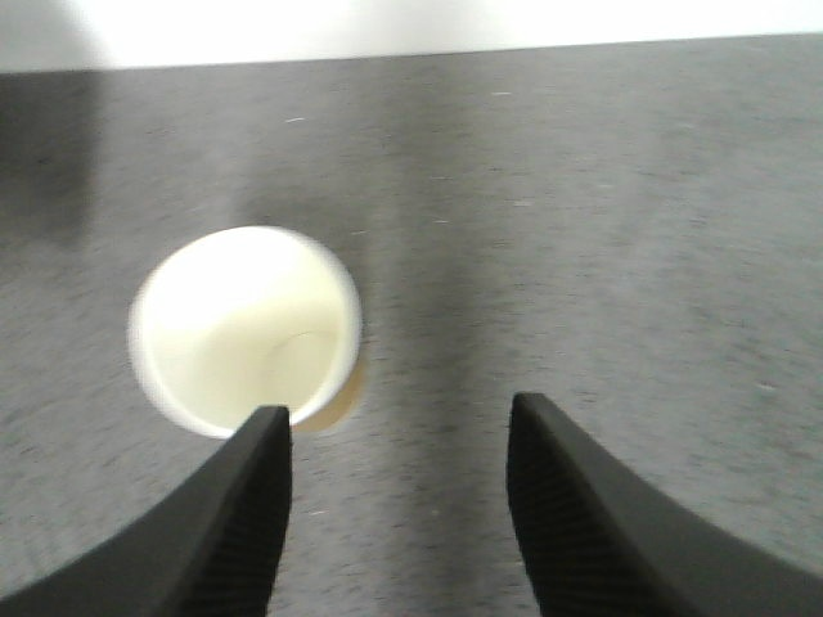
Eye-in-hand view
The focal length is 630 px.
left or right of the jaws: the paper cup
Answer:
Left
How far forward is the paper cup, measured from the fingertips along where the gripper points?
Answer:
187 mm
